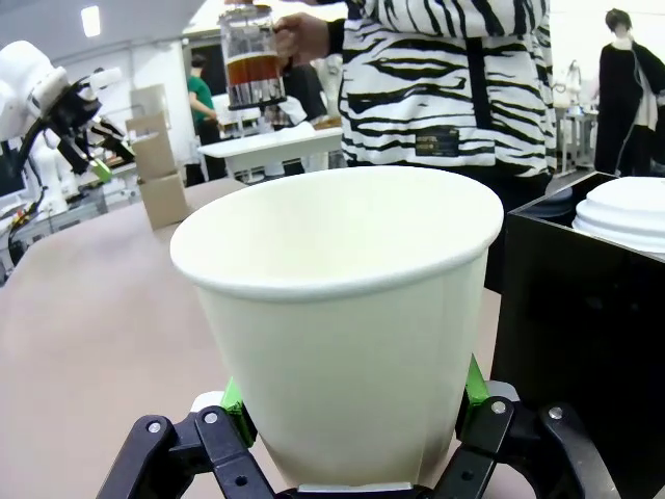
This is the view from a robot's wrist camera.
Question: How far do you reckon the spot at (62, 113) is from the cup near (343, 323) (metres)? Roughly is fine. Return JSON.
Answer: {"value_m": 0.63}

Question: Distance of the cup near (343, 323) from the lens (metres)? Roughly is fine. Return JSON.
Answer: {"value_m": 0.07}

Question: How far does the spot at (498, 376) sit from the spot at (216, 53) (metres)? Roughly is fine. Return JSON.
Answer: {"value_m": 7.01}

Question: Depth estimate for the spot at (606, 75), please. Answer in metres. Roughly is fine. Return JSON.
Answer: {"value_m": 2.02}

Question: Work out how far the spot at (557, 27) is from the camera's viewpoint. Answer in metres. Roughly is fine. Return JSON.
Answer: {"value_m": 3.70}

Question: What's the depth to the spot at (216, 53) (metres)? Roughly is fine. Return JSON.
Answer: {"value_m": 5.77}

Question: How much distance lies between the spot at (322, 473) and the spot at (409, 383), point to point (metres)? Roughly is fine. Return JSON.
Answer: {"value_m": 0.04}

